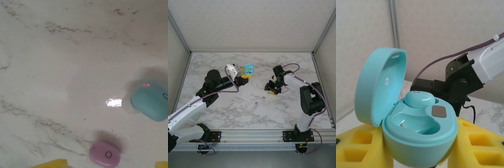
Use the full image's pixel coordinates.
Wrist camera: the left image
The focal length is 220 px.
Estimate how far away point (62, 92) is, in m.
0.147
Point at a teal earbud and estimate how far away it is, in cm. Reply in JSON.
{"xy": [153, 101], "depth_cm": 10.4}
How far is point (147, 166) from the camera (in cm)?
14.3
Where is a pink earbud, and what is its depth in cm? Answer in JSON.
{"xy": [104, 153], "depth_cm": 14.0}
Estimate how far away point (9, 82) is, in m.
0.169
